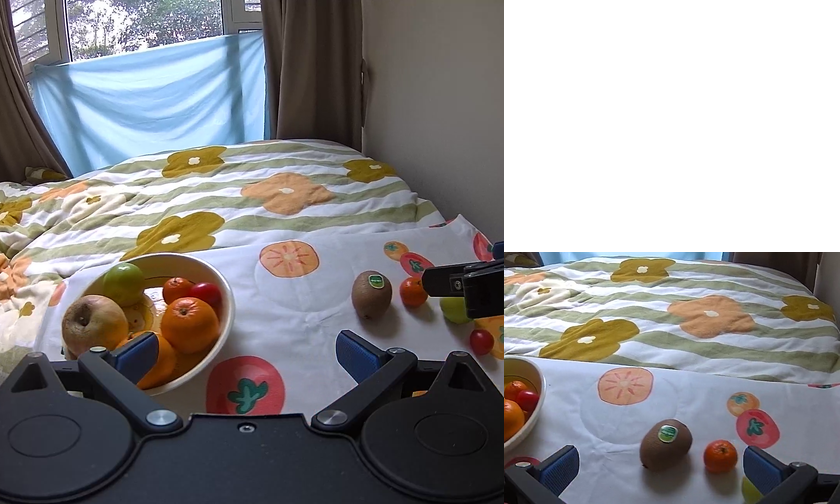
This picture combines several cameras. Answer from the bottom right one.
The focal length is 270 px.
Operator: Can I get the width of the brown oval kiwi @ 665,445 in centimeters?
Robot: approximately 6.2cm
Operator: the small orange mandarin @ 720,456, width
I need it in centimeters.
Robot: approximately 3.7cm
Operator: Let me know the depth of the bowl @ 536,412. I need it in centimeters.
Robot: approximately 30.6cm
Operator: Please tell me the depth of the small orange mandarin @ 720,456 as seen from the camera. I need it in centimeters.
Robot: approximately 27.1cm
